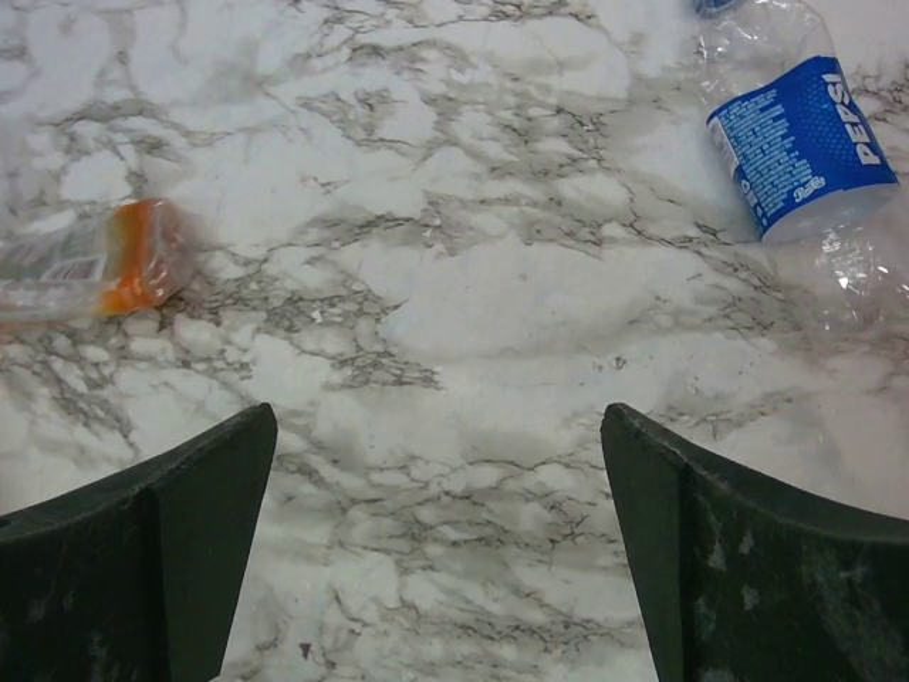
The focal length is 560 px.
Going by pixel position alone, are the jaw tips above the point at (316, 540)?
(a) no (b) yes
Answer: (b)
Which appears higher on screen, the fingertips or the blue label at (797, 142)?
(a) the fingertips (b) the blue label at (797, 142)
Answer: (b)
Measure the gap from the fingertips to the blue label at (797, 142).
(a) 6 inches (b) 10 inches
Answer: (b)
